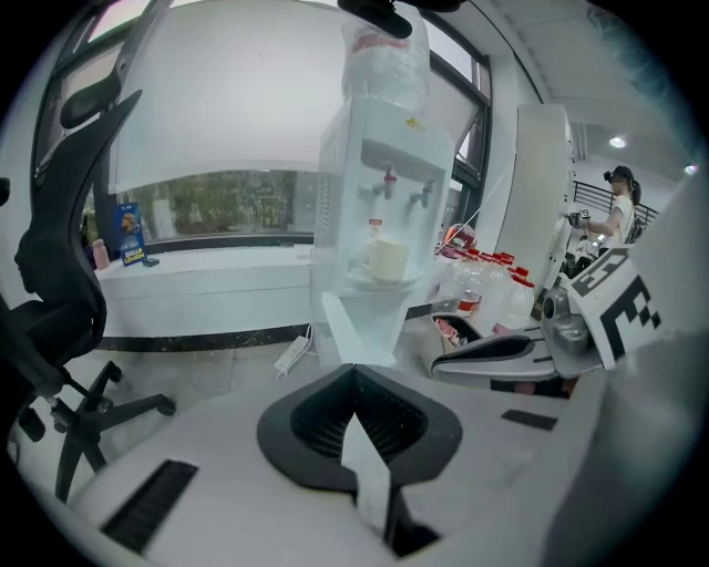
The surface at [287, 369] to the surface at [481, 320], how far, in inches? 38.1 inches.
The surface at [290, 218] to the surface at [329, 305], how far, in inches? 27.9 inches.
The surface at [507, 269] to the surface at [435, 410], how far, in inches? 41.8 inches.
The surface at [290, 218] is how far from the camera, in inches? 34.0 inches.
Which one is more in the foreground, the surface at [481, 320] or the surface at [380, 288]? The surface at [380, 288].
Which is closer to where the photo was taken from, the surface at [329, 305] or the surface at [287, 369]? The surface at [329, 305].
